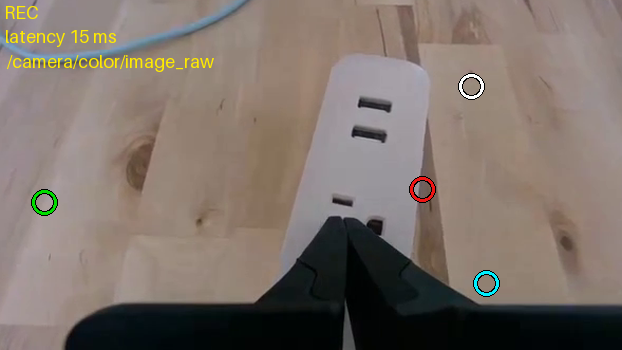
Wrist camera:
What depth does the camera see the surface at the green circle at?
Roughly 15.0 centimetres

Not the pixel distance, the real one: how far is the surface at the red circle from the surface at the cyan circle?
Roughly 4.4 centimetres

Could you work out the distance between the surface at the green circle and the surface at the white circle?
Roughly 20.8 centimetres

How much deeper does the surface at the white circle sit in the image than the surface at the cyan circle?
Roughly 4.2 centimetres

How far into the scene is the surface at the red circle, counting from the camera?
Roughly 14.8 centimetres

